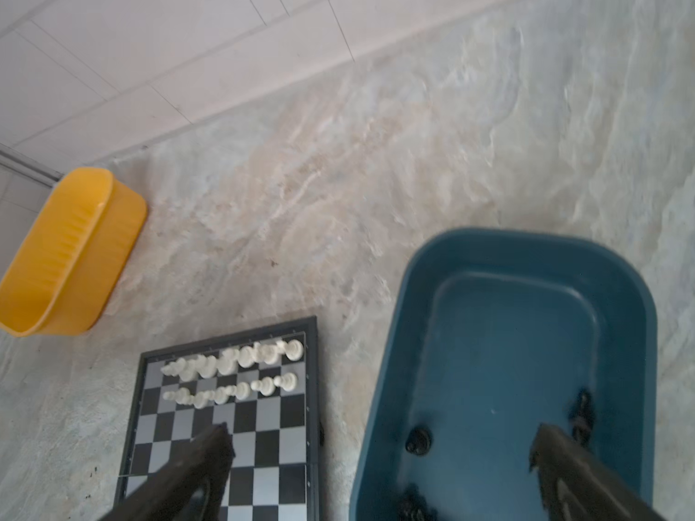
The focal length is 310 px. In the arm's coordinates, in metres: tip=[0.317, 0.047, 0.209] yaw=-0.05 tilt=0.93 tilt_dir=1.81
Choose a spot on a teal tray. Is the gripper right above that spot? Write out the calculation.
Teal tray: at (505, 351)
Spot straight below the gripper: (457, 420)
Gap right in the image ≈ 0.046 m
Gap up in the image ≈ 0.050 m
Image right, in the arm's axes = (cos(yaw), sin(yaw)) = (cos(-0.05), sin(-0.05)) = (0.999, -0.050)
Image up, in the arm's axes = (-sin(yaw), cos(yaw)) = (0.050, 0.999)
Move = gap right × image right + gap up × image up = 0.046 × (0.999, -0.050) + 0.050 × (0.050, 0.999) = (0.048, 0.048) m
New position = tip + move = (0.317, 0.047) + (0.048, 0.048) = (0.365, 0.095) m
Length of the move = √(0.048² + 0.048²) = 0.068 m
Lined up (within 0.02 m)? 0.068 ≥ 0.02, so no
